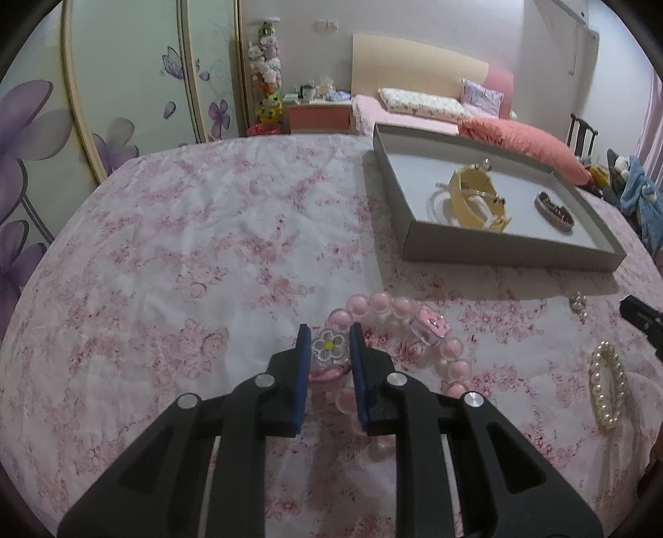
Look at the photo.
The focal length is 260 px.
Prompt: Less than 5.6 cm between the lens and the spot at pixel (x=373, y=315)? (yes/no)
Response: No

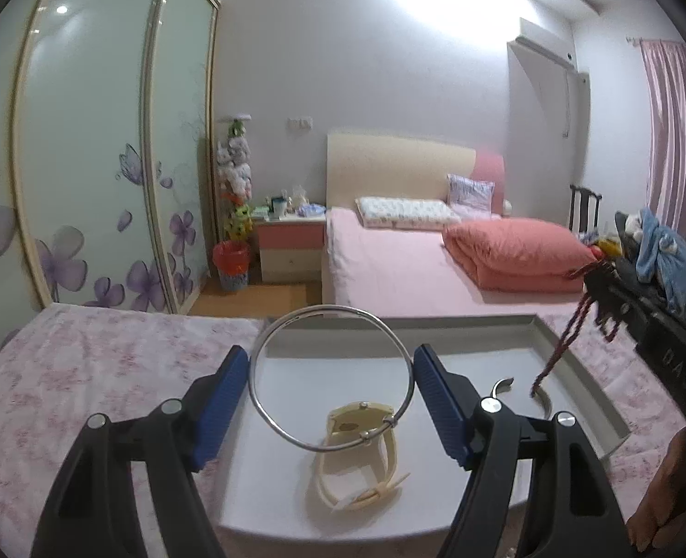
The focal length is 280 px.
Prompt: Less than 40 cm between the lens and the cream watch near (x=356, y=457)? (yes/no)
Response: Yes

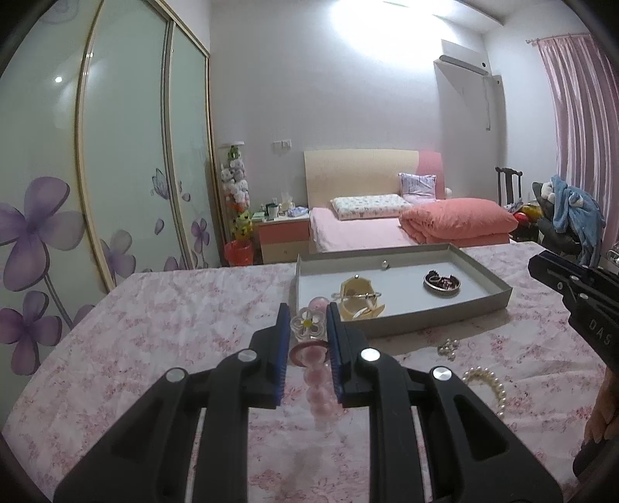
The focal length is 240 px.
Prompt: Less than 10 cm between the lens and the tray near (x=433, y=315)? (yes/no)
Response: No

